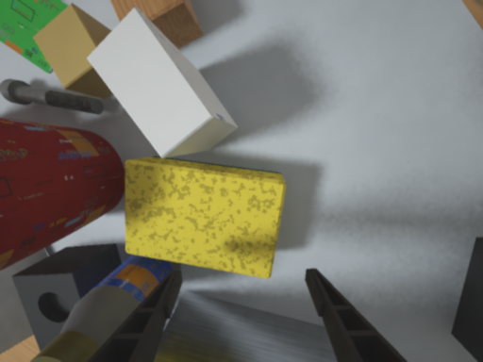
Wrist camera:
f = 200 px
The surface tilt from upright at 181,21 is 0°.
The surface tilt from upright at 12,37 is 90°.
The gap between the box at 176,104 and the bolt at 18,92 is 5 cm.
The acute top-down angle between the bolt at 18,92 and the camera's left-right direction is 10°.
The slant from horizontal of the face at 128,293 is 89°.
